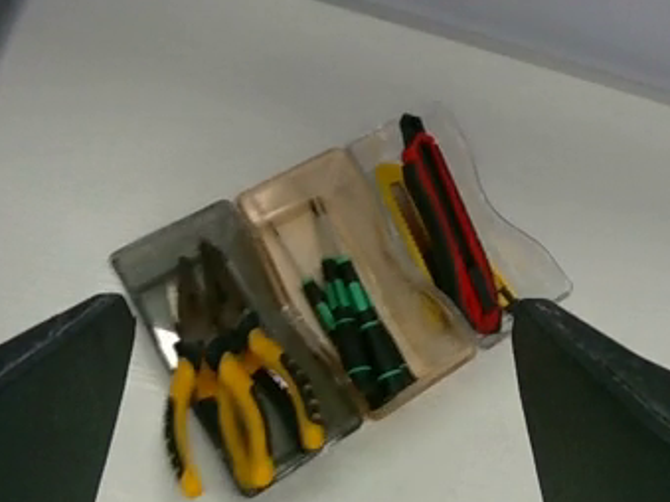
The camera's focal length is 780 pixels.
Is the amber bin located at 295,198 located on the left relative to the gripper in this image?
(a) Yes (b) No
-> (a) Yes
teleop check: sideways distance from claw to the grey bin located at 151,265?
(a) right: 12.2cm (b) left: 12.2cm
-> (b) left: 12.2cm
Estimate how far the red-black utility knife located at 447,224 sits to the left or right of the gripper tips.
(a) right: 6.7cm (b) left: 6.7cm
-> (a) right: 6.7cm
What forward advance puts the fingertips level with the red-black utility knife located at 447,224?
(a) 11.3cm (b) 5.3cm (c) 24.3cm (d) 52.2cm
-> (c) 24.3cm
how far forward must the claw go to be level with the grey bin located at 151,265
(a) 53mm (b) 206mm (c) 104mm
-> (b) 206mm
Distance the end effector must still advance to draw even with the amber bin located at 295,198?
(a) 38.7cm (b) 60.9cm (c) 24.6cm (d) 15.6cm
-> (c) 24.6cm
